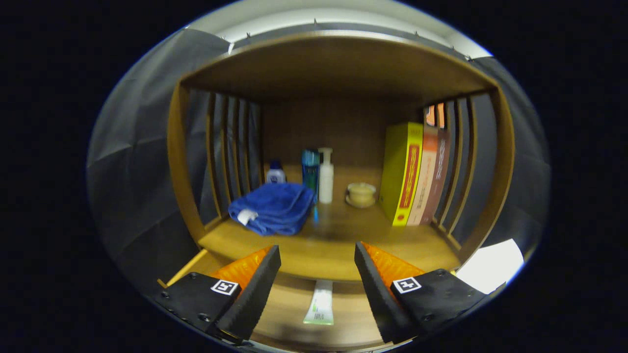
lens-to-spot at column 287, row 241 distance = 0.31 metres
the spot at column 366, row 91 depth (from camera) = 0.36 metres
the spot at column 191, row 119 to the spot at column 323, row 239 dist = 0.98 metres
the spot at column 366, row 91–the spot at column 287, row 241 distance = 0.47 metres
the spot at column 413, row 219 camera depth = 0.35 metres
